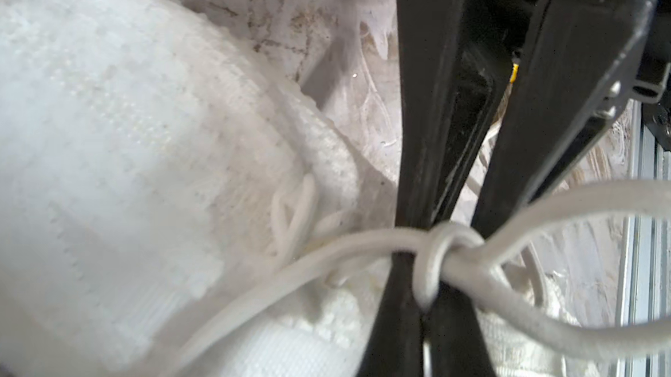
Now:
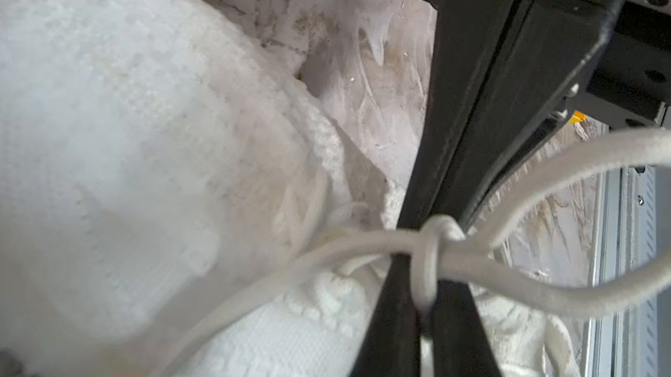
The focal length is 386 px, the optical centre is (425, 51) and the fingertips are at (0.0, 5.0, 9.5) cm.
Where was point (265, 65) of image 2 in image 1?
[248, 69]
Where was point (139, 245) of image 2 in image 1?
[119, 260]
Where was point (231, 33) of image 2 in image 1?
[211, 38]
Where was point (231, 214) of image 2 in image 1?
[218, 225]
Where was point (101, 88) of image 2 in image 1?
[74, 103]
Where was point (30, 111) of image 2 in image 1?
out of view
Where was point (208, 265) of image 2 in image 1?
[190, 279]
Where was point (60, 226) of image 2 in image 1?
[36, 244]
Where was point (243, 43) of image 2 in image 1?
[225, 48]
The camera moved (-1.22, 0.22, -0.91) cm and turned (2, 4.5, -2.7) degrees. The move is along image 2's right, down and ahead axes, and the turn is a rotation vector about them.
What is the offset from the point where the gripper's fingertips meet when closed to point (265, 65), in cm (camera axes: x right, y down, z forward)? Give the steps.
In image 1: (248, 69)
Lens distortion: small
Without the rotation = (248, 69) rotated by (-2, -4.5, 2.7) degrees = (208, 74)
Disparity in x = 208 - 265 = -57 px
Pixels from centre = 208 - 425 = -217 px
Depth = (focal length * move right - pixels from centre * move ahead) / disparity = (386 * (-1.22) - (-217) * (-0.91)) / (-57) = (-470.92 - 197.47) / (-57) = -668.39 / (-57) = 11.7 cm
Right of the camera = (x - centre x) * depth / focal length = (265 - 425) * 11.7 / 386 = -4.8 cm
Down from the camera = (y - centre y) * depth / focal length = (65 - 51) * 11.7 / 386 = 0.4 cm
Offset = (right, down, depth) - fingertips = (-4.8, 0.4, 11.7) - (0.0, 5.0, 9.5) = (-4.8, -4.6, 2.2) cm
Between the fingers? no
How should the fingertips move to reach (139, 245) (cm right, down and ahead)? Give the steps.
In image 1: (119, 260)
Lens distortion: small
Without the rotation = (119, 260) rotated by (-2, -4.5, 2.7) degrees = (48, 277)
Disparity in x = 48 - 139 = -91 px
Pixels from centre = 48 - 425 = -377 px
Depth = (focal length * move right - pixels from centre * move ahead) / disparity = (386 * (-1.22) - (-377) * (-0.91)) / (-91) = (-470.92 - 343.07) / (-91) = -813.99 / (-91) = 8.9 cm
Right of the camera ≈ -6.6 cm
Down from the camera ≈ 4.2 cm
Offset = (right, down, depth) - fingertips = (-6.6, 4.2, 8.9) - (0.0, 5.0, 9.5) = (-6.6, -0.8, -0.6) cm
Between the fingers? no
